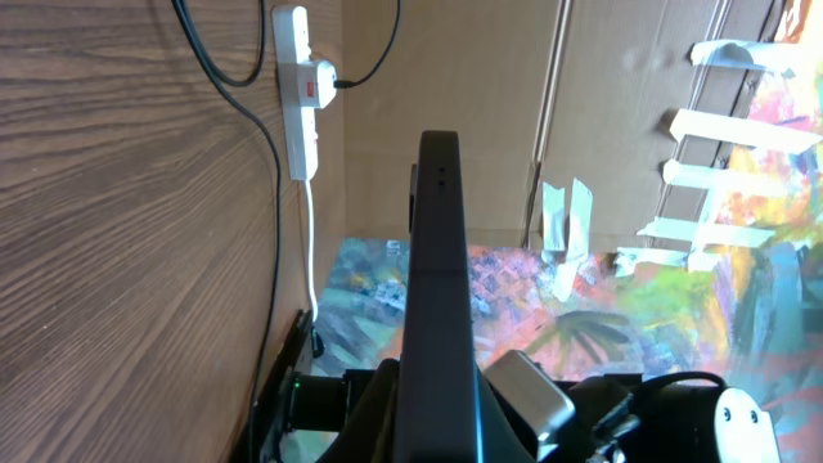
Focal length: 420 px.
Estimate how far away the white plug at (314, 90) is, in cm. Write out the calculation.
Actual size ≈ 6.5 cm
Edge pixels: (280, 94), (335, 88)
Size in the image = sqrt((335 - 280)^2 + (94 - 88)^2) = 55 px
Depth = focal length * actual size / size in the image = 420 * 6.5 / 55 = 49.6 cm
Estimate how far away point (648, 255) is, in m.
1.078
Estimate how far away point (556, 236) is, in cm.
105.1
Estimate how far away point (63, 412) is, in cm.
20.6
